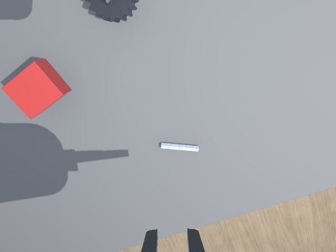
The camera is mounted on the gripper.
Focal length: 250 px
<question>Hey, is the block within 6 centimeters of your fingertips right now? True or false?</question>
<answer>false</answer>
<question>How does the arm need to move the fingertips, in the gripper frame, to reach the driver bit? Roughly is fine.</question>
<answer>right 1 centimeter, up 0 centimeters, forward 9 centimeters</answer>
